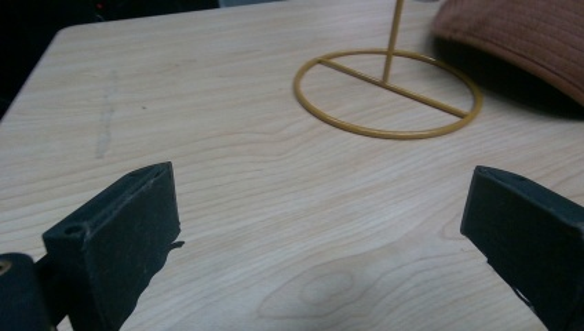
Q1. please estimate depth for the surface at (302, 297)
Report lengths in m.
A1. 0.133 meters.

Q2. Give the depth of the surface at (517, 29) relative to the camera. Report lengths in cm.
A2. 23.9 centimeters.

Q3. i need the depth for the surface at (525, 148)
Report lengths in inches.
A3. 8.1 inches.

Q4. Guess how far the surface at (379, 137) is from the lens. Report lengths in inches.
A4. 8.6 inches.

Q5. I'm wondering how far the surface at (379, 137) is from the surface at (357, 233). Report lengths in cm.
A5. 8.9 centimeters.

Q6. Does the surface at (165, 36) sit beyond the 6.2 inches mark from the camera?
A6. Yes.

